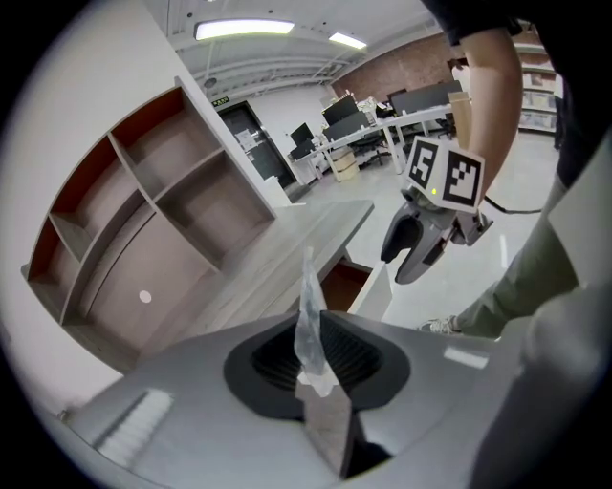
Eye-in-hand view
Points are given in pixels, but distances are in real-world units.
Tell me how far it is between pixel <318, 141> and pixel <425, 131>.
2.60 m

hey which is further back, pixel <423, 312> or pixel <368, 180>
pixel <368, 180>

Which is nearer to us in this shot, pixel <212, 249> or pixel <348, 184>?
pixel <212, 249>

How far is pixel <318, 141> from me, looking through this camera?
2.41 m

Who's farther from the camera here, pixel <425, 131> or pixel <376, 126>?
pixel <425, 131>

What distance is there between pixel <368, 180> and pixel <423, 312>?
2.07 m

